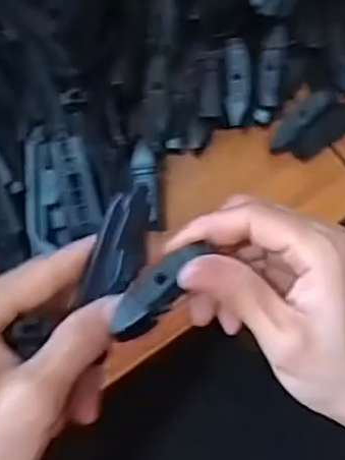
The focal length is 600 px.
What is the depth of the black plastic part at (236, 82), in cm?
35.7
